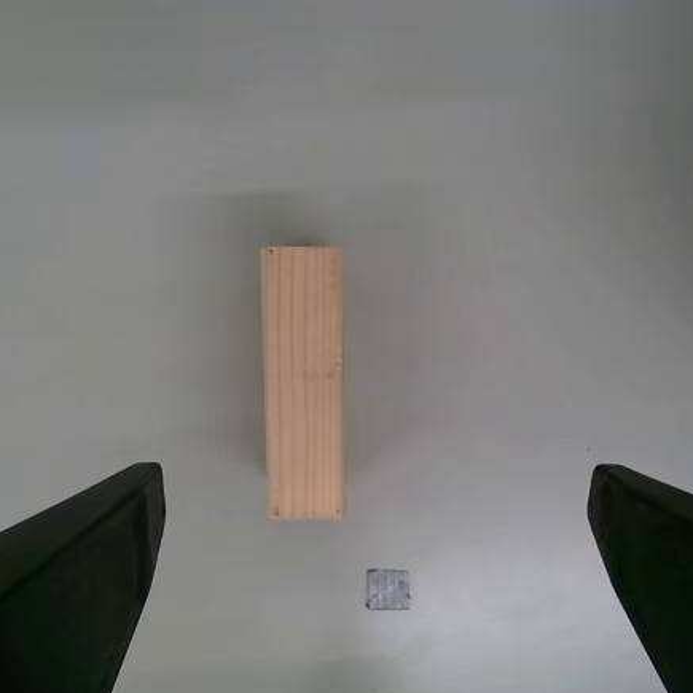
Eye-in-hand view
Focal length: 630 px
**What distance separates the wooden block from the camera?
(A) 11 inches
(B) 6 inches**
A

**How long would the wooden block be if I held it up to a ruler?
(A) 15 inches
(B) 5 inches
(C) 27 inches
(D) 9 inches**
B

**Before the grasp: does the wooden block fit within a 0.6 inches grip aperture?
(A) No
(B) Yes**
A

